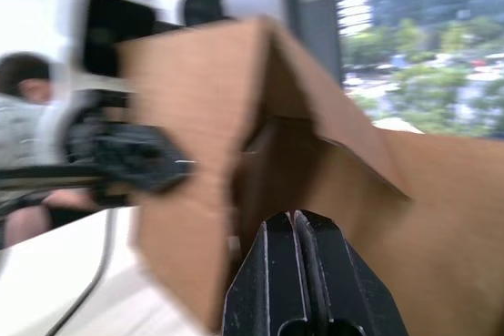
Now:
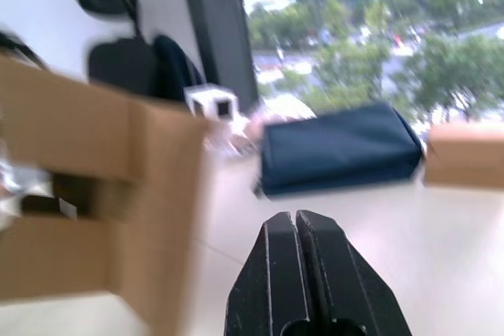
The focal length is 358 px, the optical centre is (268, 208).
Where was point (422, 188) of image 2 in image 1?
out of view
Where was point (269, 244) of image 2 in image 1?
on the gripper
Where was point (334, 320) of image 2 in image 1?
on the gripper
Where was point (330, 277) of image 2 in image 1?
on the gripper
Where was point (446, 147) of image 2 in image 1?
out of view
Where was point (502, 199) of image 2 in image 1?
out of view
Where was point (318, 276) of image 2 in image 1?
on the gripper
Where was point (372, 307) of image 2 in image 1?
on the gripper
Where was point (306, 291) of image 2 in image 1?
on the gripper
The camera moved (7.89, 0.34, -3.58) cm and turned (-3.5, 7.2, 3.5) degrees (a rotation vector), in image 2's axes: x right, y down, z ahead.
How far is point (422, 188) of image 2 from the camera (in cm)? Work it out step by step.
Match in image 1: out of view, so can't triangulate
Depth by eye ≈ 47.6 cm
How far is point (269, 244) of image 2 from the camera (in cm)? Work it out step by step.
Match in image 1: it moves with the camera, so can't triangulate
Depth by eye ≈ 7.5 cm
